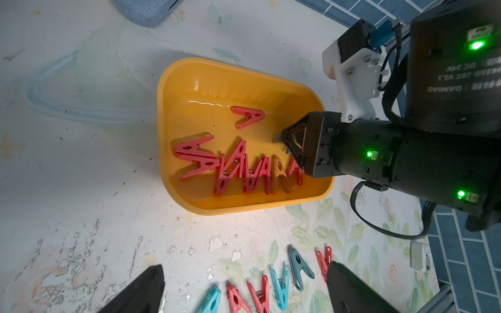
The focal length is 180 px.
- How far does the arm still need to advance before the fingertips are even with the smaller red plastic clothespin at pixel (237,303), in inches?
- About 2.6 in
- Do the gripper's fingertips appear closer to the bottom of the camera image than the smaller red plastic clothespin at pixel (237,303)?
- No
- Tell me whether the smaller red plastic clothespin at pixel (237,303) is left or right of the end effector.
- Left
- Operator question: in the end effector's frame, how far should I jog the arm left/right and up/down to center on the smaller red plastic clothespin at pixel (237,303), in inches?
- Left: 0.4 in; down: 6.5 in
